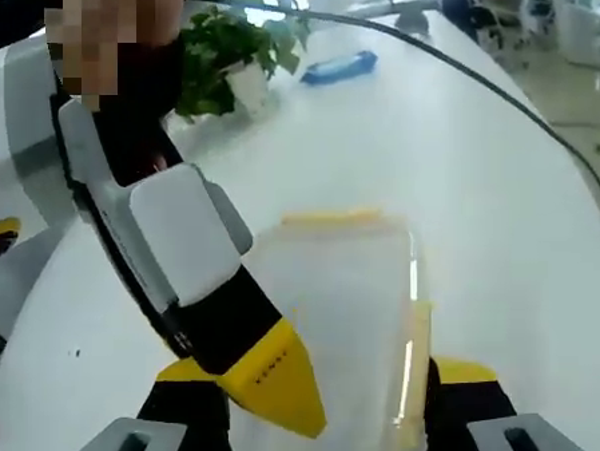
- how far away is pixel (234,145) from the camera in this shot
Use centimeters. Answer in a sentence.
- The camera sees pixel (234,145) at a depth of 51.1 cm.
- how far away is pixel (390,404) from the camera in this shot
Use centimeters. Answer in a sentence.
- The camera sees pixel (390,404) at a depth of 14.2 cm.
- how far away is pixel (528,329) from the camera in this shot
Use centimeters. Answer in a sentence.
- The camera sees pixel (528,329) at a depth of 13.0 cm.
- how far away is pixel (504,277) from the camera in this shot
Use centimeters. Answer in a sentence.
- The camera sees pixel (504,277) at a depth of 16.2 cm.
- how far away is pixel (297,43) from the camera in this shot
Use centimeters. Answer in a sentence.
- The camera sees pixel (297,43) at a depth of 57.7 cm.
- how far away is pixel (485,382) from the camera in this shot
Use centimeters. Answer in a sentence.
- The camera sees pixel (485,382) at a depth of 6.9 cm.
